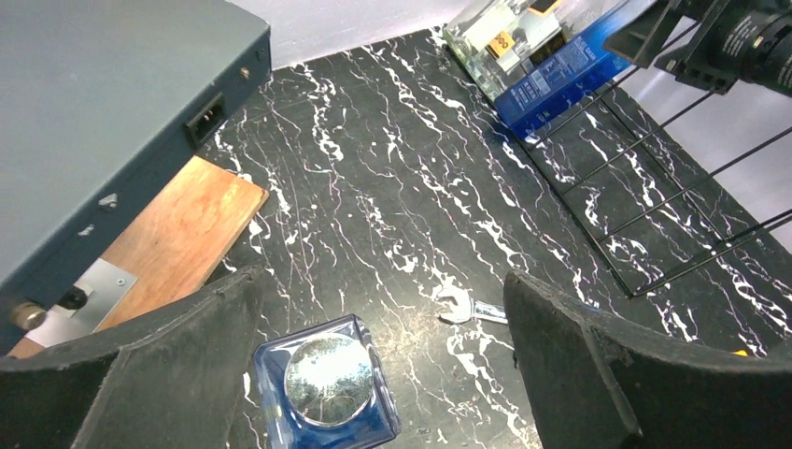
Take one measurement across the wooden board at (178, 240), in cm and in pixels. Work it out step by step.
Actual size ≈ 22.5 cm
Opposite edges: (101, 325), (237, 177)
Size in the image = √((237 − 101)² + (325 − 177)²) = 201 px
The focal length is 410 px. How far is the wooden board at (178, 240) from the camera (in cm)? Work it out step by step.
Depth = focal length × actual size / size in the image = 410 × 22.5 / 201 = 45.9 cm
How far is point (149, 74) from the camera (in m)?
0.218
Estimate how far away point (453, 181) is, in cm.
58.1
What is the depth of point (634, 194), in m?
0.612
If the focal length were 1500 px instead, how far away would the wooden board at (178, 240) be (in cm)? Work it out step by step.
Depth = focal length × actual size / size in the image = 1500 × 22.5 / 201 = 167.9 cm
